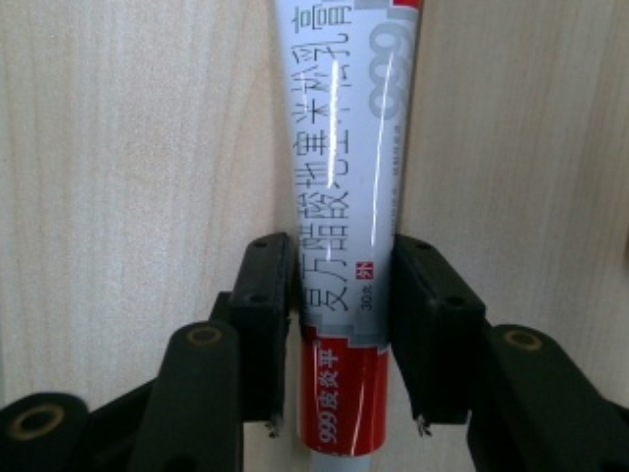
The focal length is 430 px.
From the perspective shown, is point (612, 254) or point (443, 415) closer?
point (443, 415)

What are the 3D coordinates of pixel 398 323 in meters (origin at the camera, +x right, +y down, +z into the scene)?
(0.016, 0.017, 0.082)

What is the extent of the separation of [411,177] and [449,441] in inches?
2.92

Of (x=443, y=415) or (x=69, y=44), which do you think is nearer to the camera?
(x=443, y=415)

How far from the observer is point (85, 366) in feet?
0.374

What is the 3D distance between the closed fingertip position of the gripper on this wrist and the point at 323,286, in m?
0.032

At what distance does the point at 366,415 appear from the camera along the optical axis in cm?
8.4

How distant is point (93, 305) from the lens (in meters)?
0.111

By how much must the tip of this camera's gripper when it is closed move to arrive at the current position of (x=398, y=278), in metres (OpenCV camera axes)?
(0.012, 0.002, -0.031)

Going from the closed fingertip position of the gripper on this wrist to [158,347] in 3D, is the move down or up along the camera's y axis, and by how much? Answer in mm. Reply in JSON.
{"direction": "down", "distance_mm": 24}

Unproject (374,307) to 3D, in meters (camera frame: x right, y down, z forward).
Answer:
(0.011, 0.014, 0.081)

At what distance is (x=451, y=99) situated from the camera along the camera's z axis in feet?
0.345

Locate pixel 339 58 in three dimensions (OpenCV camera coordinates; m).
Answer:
(0.004, -0.031, 0.074)

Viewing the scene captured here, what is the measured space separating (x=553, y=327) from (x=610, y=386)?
0.025 m

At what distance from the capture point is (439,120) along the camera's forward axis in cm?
10.6

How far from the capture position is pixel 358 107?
0.075m

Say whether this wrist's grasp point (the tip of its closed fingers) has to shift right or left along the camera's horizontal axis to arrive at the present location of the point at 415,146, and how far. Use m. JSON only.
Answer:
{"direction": "right", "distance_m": 0.022}

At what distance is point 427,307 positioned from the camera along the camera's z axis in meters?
0.069

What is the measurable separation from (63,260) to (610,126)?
14.2 cm

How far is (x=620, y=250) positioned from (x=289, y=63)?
9.8cm

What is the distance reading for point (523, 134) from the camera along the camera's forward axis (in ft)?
0.353

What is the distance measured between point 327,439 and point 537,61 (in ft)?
0.323

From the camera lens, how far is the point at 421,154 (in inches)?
4.23

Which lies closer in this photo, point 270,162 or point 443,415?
point 443,415

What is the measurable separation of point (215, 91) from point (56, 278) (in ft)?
0.211
